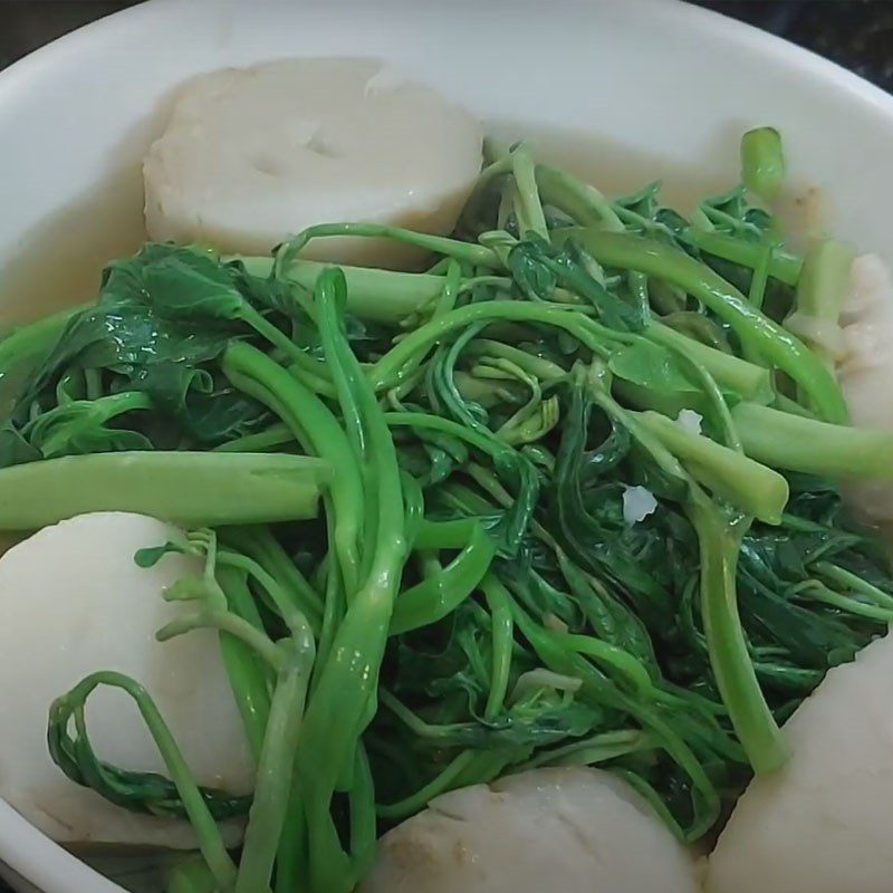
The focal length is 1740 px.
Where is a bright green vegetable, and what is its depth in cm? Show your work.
Position in the image: (762, 162)
Edges: (760, 127), (766, 200)
Size in the image = sqrt((766 - 760)^2 + (200 - 127)^2) = 73 px
Real size: about 1.2 cm
Depth = focal length * real size / size in the image = 1740 * 1.2 / 73 = 28.6 cm
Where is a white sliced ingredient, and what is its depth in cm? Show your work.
Position in the image: (308, 159)
Edges: (144, 165), (479, 149)
Size in the image = sqrt((479 - 144)^2 + (165 - 149)^2) = 335 px
Real size: about 5.1 cm
Depth = focal length * real size / size in the image = 1740 * 5.1 / 335 = 26.5 cm
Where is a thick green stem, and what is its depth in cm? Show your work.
Position in the image: (719, 306)
Edges: (569, 228), (846, 411)
Size in the image = sqrt((846 - 569)^2 + (411 - 228)^2) = 332 px
Real size: about 4.7 cm
Depth = focal length * real size / size in the image = 1740 * 4.7 / 332 = 24.6 cm
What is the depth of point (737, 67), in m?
0.28
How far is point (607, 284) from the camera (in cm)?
25.1
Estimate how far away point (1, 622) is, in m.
0.22
